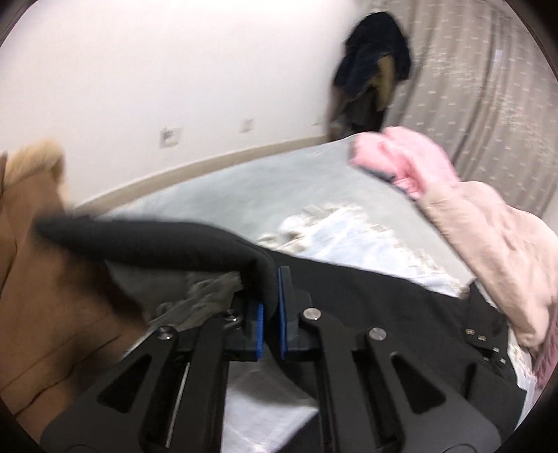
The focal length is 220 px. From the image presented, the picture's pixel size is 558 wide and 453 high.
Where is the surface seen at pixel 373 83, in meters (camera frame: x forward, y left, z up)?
(1.413, -0.884, 1.210)

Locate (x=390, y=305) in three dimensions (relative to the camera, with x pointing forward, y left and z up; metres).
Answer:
(0.235, -0.155, -0.107)

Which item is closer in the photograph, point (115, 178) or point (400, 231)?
point (400, 231)

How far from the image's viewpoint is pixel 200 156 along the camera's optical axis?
3.507 feet

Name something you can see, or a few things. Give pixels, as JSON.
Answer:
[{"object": "fur collar", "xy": [36, 158]}]

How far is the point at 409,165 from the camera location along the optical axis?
616 millimetres

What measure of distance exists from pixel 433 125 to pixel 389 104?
17.28 inches

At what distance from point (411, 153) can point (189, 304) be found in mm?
812

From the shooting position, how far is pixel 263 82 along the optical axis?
1.057 m

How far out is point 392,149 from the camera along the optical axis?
2.155 ft

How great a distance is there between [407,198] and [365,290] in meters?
0.503

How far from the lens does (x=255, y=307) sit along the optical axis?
8.8cm

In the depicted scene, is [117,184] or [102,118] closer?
[102,118]

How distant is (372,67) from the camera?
1.263 metres

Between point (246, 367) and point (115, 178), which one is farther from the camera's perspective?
point (115, 178)

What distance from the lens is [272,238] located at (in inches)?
11.99

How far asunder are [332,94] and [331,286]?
1893 mm

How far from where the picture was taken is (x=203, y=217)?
300mm
